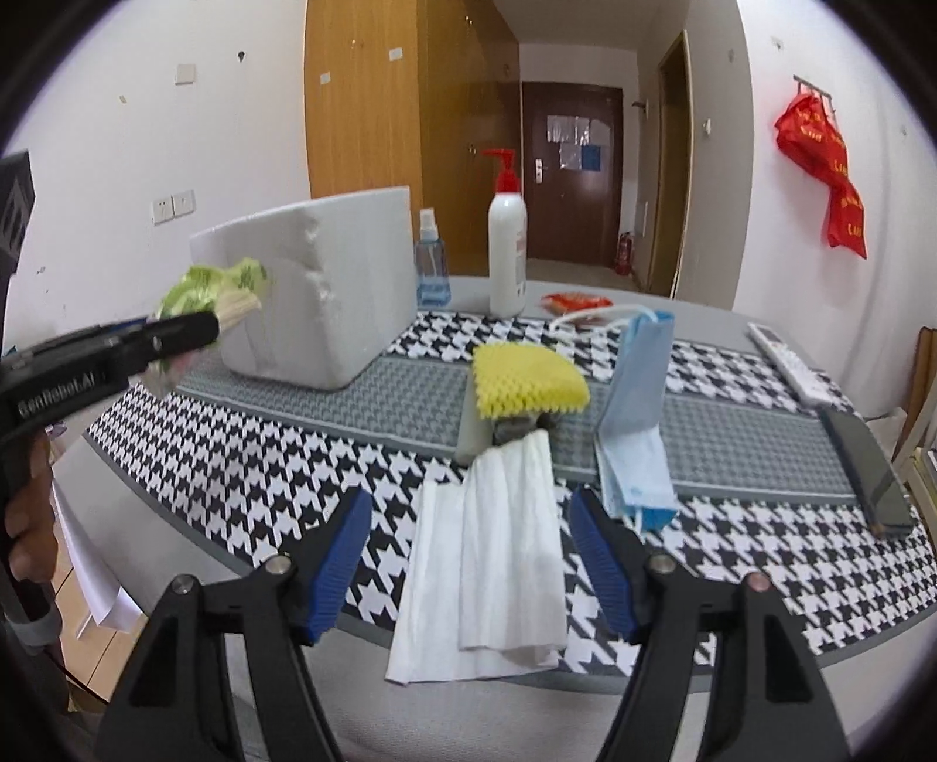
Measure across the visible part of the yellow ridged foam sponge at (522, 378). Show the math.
Actual size ≈ 6.5 cm
Edge pixels: (474, 383), (580, 373)
Size in the image = √((580 − 474)² + (383 − 373)²) = 106 px
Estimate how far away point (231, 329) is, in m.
0.162
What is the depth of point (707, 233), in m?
1.275
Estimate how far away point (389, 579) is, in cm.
16.1
